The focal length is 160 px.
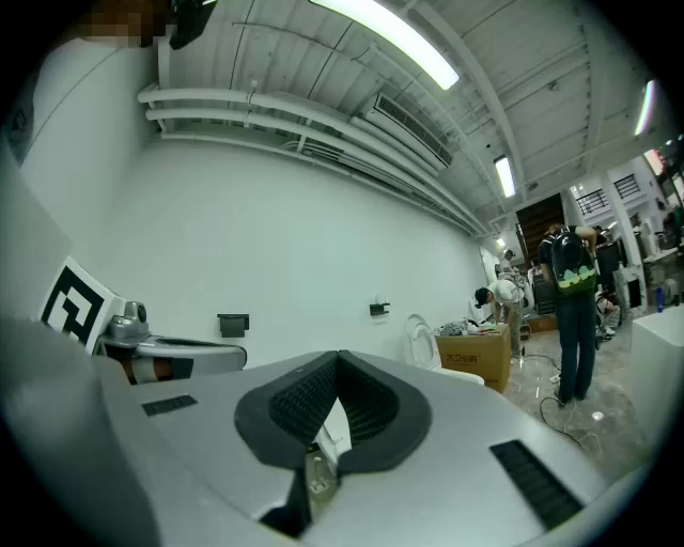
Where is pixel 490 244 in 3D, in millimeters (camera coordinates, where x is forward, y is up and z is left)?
(3800, 794, -4443)

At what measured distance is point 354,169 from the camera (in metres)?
1.710

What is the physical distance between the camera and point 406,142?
1376mm

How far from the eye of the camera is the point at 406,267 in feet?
5.896

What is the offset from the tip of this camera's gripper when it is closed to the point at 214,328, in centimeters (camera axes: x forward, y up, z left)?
(68.3, -29.5, 75.7)

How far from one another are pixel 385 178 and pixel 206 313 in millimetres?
2249

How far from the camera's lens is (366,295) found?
1404 mm

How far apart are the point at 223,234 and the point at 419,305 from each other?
2001 millimetres

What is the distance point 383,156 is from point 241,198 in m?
1.459

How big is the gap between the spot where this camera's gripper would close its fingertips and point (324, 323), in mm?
1104

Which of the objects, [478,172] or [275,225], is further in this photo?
[478,172]

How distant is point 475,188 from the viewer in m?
2.274

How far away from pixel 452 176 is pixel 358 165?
1.704 metres

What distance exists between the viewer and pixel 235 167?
3.583 ft

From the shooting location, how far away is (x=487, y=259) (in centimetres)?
380.2

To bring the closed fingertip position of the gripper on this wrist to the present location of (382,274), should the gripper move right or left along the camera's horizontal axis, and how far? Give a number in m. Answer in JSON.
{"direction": "right", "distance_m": 0.406}

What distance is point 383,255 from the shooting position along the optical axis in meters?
1.645

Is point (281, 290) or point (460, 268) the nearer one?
point (281, 290)

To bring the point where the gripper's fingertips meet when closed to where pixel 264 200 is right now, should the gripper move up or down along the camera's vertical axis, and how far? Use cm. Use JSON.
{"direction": "up", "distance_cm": 61.5}

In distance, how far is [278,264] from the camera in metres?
1.101

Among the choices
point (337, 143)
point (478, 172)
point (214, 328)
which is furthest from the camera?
point (478, 172)

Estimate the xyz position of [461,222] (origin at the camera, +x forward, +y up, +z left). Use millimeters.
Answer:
(2973, 1043, -2600)

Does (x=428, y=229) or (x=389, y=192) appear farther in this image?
(x=428, y=229)

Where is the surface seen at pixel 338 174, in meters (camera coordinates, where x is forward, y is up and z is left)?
(1.653, 1.076, 0.039)

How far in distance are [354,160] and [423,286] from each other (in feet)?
5.542

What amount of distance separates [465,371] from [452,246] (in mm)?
2284

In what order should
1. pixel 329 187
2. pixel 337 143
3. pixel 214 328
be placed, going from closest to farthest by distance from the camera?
pixel 214 328, pixel 337 143, pixel 329 187
